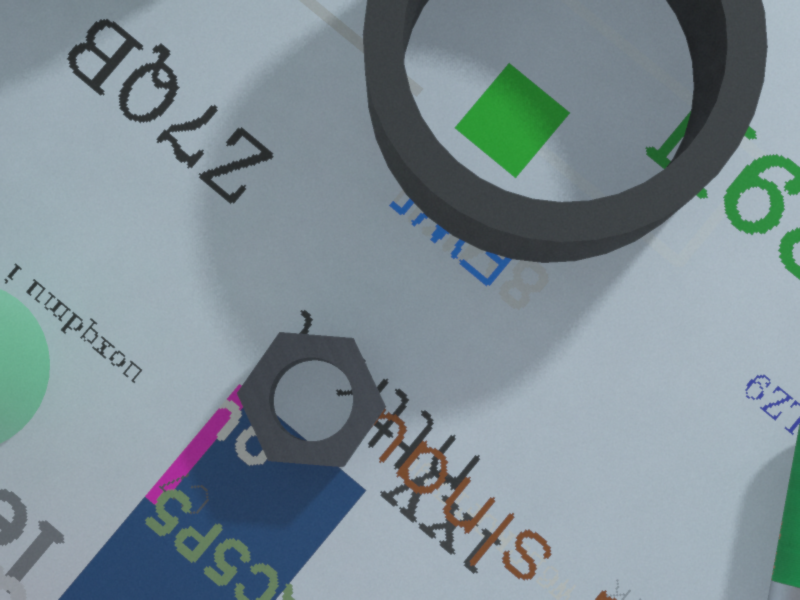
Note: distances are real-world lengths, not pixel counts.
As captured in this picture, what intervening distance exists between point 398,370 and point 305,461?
0.04m

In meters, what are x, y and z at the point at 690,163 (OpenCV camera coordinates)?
(0.068, -0.032, 0.410)

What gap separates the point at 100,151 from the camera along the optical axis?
1.504 feet

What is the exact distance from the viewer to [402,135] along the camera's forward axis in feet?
1.35

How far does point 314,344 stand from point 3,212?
9.1 cm

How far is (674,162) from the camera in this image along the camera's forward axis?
0.41 meters

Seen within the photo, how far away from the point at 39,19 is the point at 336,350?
11.9 centimetres

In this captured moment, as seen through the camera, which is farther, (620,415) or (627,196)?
(620,415)

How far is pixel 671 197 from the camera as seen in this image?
0.41 meters

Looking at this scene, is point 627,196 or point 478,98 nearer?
point 627,196

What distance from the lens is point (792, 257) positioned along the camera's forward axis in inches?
17.96

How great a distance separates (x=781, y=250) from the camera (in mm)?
456

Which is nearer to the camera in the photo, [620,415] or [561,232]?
[561,232]

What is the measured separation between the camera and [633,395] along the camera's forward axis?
1.487ft

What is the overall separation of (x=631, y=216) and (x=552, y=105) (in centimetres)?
6.1

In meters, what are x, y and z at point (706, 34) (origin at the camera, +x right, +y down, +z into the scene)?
(0.076, -0.066, 0.436)

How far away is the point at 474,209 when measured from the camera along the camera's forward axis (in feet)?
1.34

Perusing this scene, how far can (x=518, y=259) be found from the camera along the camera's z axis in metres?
0.46

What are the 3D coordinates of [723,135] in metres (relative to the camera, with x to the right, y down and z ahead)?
(0.075, -0.038, 0.410)

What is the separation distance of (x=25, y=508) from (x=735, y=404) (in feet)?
0.60

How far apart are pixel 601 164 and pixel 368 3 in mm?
83
